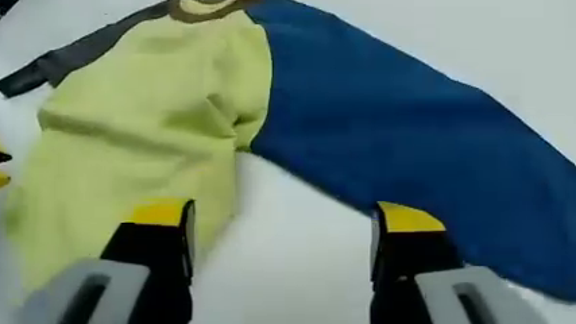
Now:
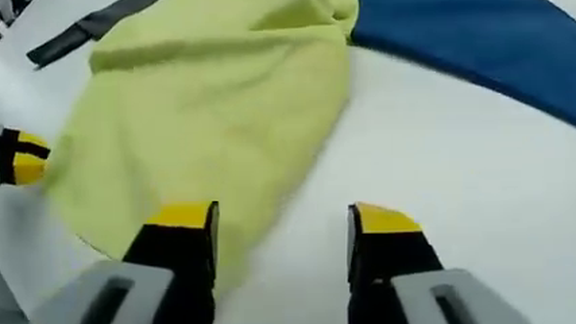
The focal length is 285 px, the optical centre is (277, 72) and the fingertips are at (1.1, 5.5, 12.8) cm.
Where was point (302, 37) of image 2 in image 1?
[196, 150]
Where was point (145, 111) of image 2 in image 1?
[77, 183]
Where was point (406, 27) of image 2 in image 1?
[314, 142]
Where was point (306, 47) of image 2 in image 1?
[197, 164]
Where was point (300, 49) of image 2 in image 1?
[191, 164]
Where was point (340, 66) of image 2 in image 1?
[226, 186]
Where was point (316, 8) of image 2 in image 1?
[216, 119]
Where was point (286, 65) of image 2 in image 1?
[179, 177]
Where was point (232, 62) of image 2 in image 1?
[143, 158]
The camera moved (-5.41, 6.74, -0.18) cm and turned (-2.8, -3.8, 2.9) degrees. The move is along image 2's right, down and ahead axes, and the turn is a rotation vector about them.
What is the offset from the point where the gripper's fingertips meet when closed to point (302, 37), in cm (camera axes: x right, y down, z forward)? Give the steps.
In image 1: (196, 150)
Lens distortion: small
Corrected for the turn = (196, 150) rotated by (2.8, 3.8, -2.9) degrees = (220, 138)
Disparity in y = 138 − 37 = 101 px
Pixels from centre = 138 − 72 = 66 px
Depth = (focal length × move down − pixels from centre × move ahead) ÷ disparity = (285 × 6.74 − 66 × (-0.18)) ÷ 101 = (1920.9 − (-11.88)) ÷ 101 = 1932.78 ÷ 101 = 19.1 cm
Right of the camera = (x − centre x) × depth ÷ focal length = (302 − 277) × 19.1 ÷ 285 = 1.7 cm
Down from the camera = (y − centre y) × depth ÷ focal length = (37 − 72) × 19.1 ÷ 285 = -2.3 cm
Offset = (right, down, depth) − fingertips = (1.7, -2.3, 19.1) − (1.1, 5.5, 12.8) = (0.6, -7.8, 6.3) cm
Between the fingers? no
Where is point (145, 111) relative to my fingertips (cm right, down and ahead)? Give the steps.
In image 1: (77, 183)
Lens distortion: too large to triangulate
Estimated depth ≈ 21.6 cm
Right of the camera ≈ -10.9 cm
Down from the camera ≈ 3.2 cm
Offset = (right, down, depth) − fingertips = (-10.9, 3.2, 21.6) − (1.1, 5.5, 12.8) = (-12.0, -2.3, 8.8) cm
Between the fingers? no
